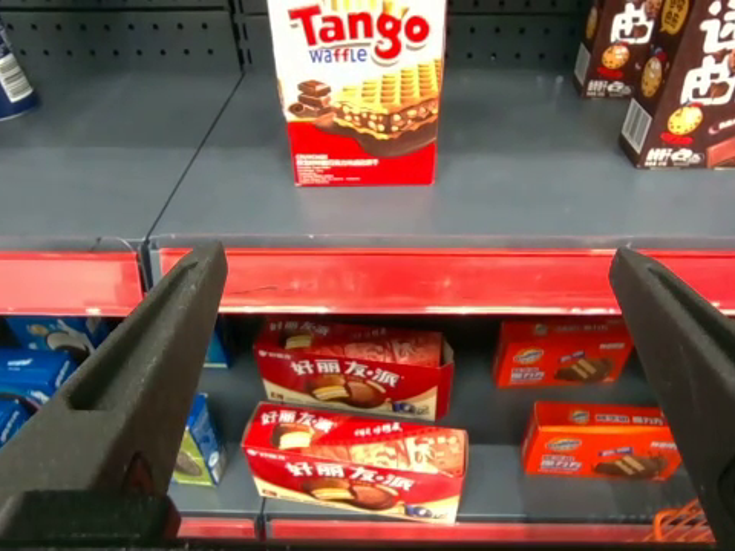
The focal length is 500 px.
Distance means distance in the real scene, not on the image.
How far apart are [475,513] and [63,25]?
67.1 centimetres

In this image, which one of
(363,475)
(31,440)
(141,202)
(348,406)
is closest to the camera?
(31,440)

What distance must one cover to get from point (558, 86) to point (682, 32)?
0.168 m

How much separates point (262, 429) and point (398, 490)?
0.159 metres

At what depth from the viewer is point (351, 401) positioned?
649 mm

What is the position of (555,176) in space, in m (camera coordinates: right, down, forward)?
(0.132, -0.069, 0.344)

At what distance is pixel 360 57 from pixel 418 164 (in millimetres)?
77

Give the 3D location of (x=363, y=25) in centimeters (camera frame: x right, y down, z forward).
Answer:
(-0.2, -13.9, 27.6)

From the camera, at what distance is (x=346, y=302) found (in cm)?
30.1

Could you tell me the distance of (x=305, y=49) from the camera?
28.7 centimetres

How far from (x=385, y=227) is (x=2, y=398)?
0.525m

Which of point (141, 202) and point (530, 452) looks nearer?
point (141, 202)

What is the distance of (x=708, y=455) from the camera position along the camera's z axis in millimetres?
83

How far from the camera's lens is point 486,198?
0.327 m

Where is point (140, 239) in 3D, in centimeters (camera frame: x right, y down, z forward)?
(-14.1, -2.2, 31.6)

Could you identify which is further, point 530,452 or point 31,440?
point 530,452

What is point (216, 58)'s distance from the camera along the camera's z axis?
0.504 metres

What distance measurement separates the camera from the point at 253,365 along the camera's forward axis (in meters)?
0.736

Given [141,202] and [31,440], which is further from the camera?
[141,202]

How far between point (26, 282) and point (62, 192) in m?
0.074

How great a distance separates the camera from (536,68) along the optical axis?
48.8cm

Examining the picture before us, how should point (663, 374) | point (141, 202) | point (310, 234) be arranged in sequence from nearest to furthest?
point (663, 374)
point (310, 234)
point (141, 202)

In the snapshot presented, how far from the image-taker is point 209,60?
506 millimetres
